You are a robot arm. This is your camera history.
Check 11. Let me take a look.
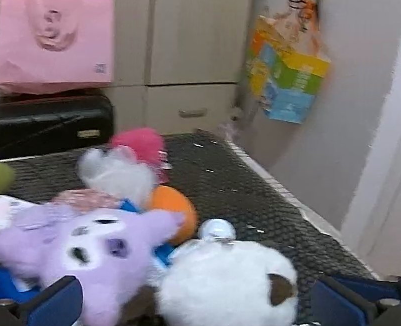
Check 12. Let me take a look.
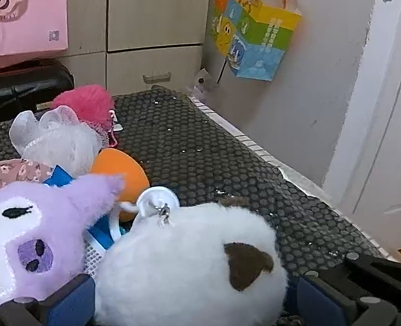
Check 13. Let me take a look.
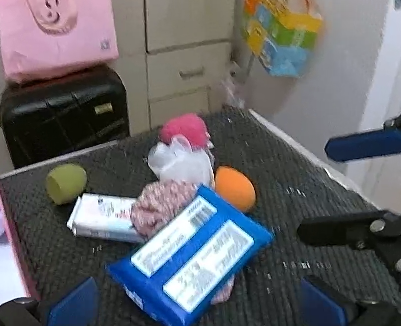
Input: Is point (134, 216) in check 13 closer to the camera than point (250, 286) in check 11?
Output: no
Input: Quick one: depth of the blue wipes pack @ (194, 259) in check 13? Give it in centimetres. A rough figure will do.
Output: approx. 31 cm
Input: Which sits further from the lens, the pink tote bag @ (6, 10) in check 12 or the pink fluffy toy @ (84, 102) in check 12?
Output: the pink tote bag
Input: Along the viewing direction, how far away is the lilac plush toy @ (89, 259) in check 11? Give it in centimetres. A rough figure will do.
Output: approx. 19 cm
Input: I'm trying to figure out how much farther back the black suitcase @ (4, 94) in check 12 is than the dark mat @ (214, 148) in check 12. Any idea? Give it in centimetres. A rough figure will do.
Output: approx. 42 cm
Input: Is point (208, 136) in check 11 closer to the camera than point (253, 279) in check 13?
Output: no
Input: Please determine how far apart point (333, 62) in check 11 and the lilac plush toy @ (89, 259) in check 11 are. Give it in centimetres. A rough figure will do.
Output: approx. 85 cm
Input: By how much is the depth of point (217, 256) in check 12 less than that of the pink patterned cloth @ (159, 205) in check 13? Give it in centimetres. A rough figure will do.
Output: 20 cm
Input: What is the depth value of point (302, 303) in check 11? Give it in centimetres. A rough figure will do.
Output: approx. 26 cm
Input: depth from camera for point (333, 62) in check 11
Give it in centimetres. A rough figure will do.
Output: approx. 87 cm
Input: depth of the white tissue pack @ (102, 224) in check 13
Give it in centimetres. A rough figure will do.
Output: approx. 35 cm
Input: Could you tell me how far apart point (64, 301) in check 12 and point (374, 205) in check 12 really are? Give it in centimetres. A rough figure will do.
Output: approx. 100 cm
